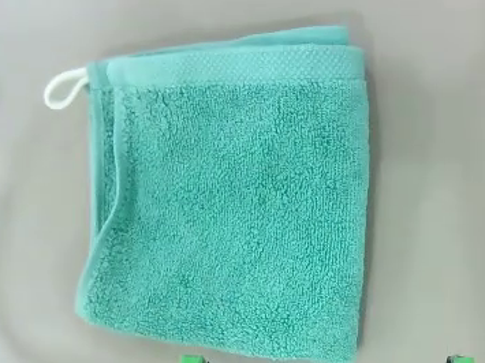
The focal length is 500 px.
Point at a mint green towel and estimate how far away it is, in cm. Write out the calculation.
Location: (228, 145)
Edge pixels: (217, 348), (232, 41)
Apparent span = √((232 − 217)² + (348 − 41)²) = 307 px
Actual span ≈ 17.1 cm
Distance = focal length × actual span / apparent span = 500 × 17.1 / 307 = 27.9 cm
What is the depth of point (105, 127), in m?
0.294
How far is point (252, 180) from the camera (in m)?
0.271
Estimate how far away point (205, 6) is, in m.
0.270
